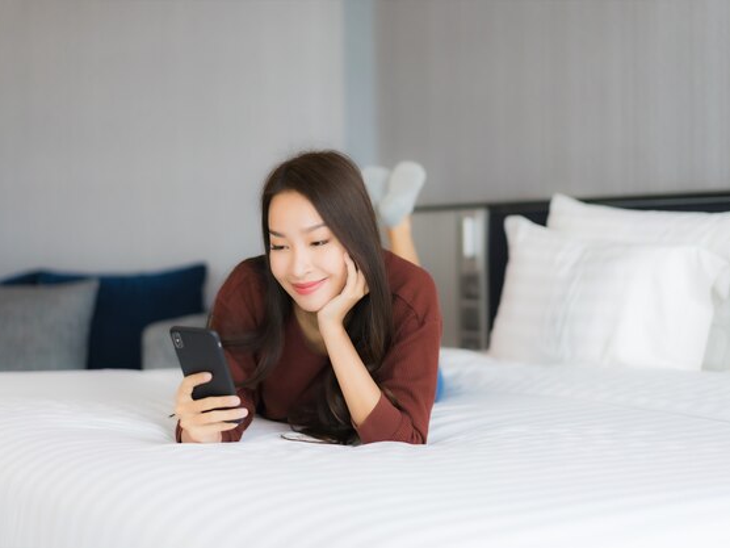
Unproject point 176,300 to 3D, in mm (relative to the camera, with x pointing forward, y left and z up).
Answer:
(4510, 834, -116)

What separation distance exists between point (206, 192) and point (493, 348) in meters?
2.15

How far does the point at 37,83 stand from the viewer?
5.00 meters

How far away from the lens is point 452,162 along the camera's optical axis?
3.91 meters

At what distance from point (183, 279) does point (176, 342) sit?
290 cm

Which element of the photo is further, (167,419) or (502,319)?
(502,319)

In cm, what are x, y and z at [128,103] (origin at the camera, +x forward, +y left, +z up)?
(487, 113, 82)

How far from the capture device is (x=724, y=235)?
2.62 metres

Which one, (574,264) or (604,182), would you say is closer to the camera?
(574,264)

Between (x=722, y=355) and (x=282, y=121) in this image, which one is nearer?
(x=722, y=355)

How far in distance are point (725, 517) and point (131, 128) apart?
4096 millimetres

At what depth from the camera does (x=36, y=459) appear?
1535 millimetres

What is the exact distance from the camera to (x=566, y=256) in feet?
9.38

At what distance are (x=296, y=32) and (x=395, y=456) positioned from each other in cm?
327

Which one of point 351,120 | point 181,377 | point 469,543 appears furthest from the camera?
point 351,120

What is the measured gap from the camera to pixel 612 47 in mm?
3283

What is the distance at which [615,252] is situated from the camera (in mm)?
2719

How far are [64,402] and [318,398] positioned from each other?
525 millimetres

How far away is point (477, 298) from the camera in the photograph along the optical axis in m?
3.67

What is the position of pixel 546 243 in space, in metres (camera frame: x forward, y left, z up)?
(2.97, -0.53, 0.09)

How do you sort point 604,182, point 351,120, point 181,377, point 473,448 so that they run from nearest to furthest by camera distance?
point 473,448 → point 181,377 → point 604,182 → point 351,120

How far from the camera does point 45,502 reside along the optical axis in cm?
141

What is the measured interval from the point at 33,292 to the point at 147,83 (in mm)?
1151
